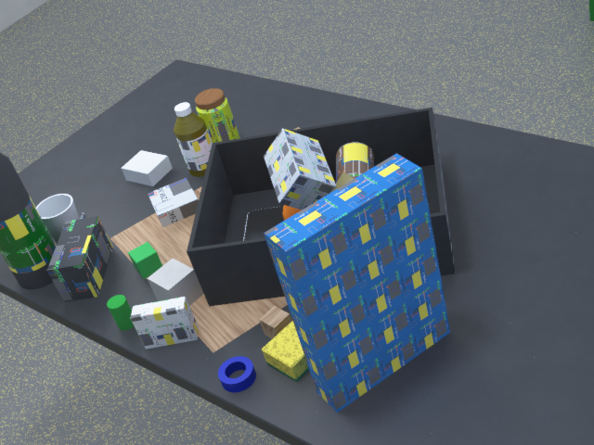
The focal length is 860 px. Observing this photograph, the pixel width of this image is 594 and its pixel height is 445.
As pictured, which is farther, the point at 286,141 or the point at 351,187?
the point at 286,141

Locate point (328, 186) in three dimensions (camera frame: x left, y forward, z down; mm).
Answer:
(-50, 1382, -57)

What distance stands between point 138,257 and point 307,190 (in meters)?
0.327

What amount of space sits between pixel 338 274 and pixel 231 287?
1.165ft

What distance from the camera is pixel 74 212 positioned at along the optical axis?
5.210ft

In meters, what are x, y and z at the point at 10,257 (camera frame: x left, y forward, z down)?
(0.494, 1.506, 0.060)

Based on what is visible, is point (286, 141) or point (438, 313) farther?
point (286, 141)

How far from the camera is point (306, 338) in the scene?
1.113 m

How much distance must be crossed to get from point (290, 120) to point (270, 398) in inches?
28.92

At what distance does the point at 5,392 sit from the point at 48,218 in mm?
1185

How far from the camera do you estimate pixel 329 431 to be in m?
1.156

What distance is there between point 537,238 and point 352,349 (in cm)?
40.2

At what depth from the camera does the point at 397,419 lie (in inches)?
45.05

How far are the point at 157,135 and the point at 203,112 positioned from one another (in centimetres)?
23.7

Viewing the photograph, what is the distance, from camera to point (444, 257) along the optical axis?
1311 mm

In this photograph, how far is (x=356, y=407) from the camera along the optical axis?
3.859 feet

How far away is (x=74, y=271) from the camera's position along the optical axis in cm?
145.5

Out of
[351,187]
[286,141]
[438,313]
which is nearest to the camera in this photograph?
[351,187]

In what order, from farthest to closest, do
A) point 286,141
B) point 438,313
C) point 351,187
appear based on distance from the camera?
1. point 286,141
2. point 438,313
3. point 351,187

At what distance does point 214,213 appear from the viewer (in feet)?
4.883

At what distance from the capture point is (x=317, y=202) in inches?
41.48

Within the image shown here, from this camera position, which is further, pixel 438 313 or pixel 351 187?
pixel 438 313

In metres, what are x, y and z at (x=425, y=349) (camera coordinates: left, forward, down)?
(-0.184, 1.225, 0.181)
